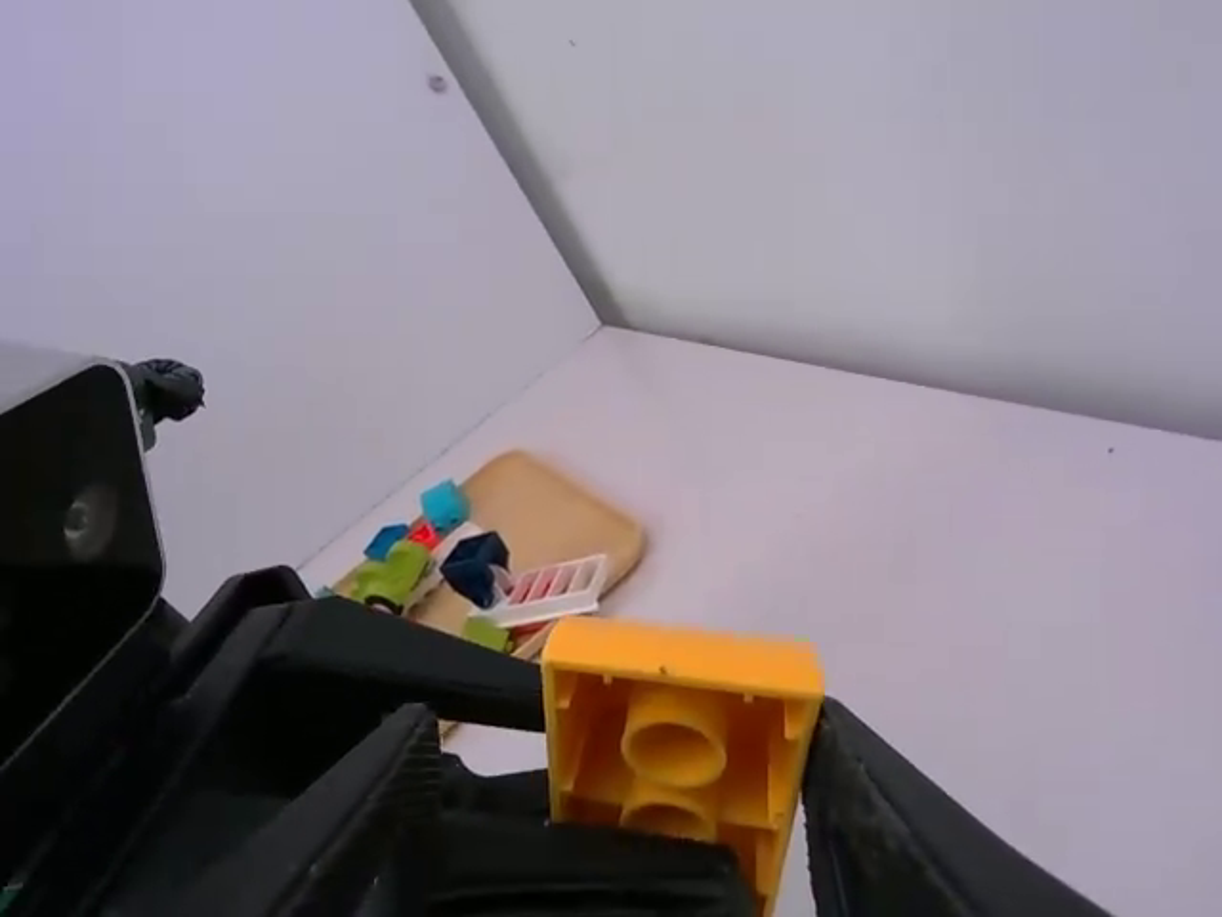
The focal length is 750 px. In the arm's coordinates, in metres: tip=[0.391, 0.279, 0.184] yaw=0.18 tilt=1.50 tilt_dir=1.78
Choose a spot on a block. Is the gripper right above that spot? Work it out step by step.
Block: pixel (684, 717)
Where the gripper would land: (618, 742)
Error right in the picture ≈ 0.010 m
Error up in the picture ≈ -0.004 m
Picture right, in the arm's axes = (cos(yaw), sin(yaw)) = (cos(0.18), sin(0.18)) = (0.984, 0.179)
Picture up, in the arm's axes = (-sin(yaw), cos(yaw)) = (-0.179, 0.984)
Move = error right * picture right + error up * picture up = 0.010 * (0.984, 0.179) + (-0.004) * (-0.179, 0.984) = (0.011, -0.002) m
Goal = tip + move = (0.391, 0.279) + (0.011, -0.002) = (0.402, 0.277) m
Length of the move = sqrt(0.011^2 + (-0.002)^2) = 0.011 m
Lined up (within 0.02 m)? 0.011 < 0.02, so yes
